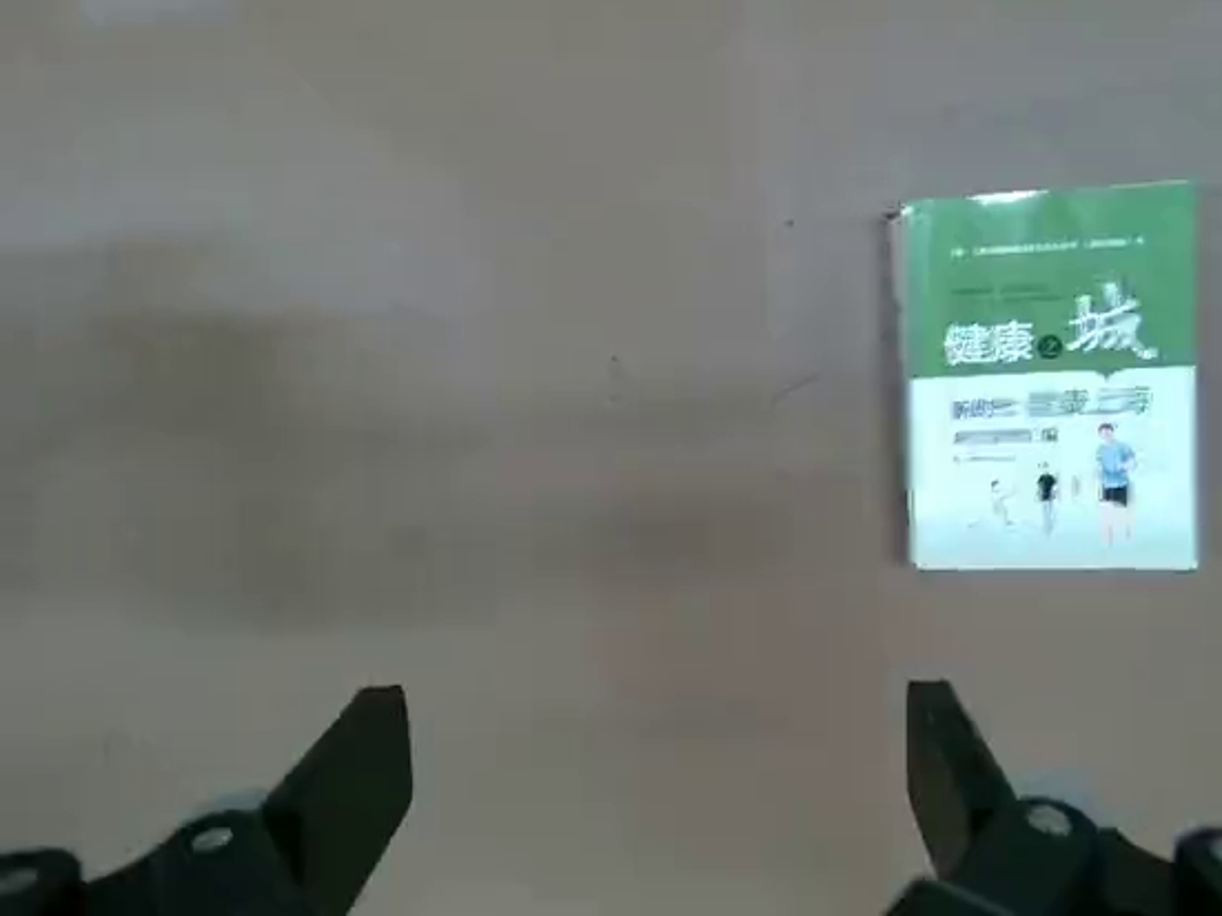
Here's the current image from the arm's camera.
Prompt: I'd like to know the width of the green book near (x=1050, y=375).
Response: about 178 mm

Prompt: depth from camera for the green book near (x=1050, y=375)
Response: about 534 mm

